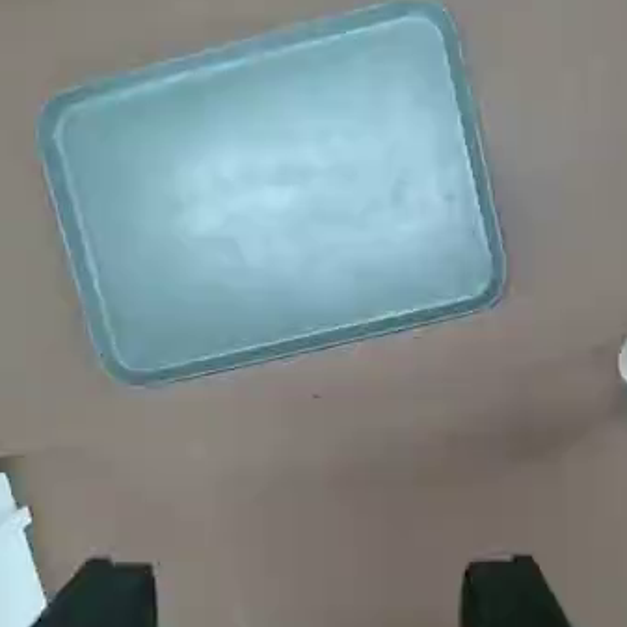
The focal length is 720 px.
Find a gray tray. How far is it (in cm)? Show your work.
Location: (268, 198)
Edge pixels: (68, 248), (481, 144)
Apparent size = sqrt((481 - 68)**2 + (248 - 144)**2) = 426 px
Actual size ~ 35.4 cm
Distance = focal length * actual size / apparent size = 720 * 35.4 / 426 = 59.8 cm
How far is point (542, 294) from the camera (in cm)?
58.7
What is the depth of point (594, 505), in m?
0.607
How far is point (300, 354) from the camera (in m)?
0.608
